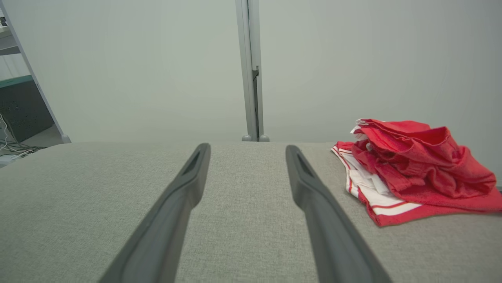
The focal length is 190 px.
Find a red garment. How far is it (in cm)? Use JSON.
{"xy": [431, 172], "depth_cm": 22.9}
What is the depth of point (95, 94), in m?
0.823
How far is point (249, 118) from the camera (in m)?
0.741
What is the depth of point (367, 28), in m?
0.539
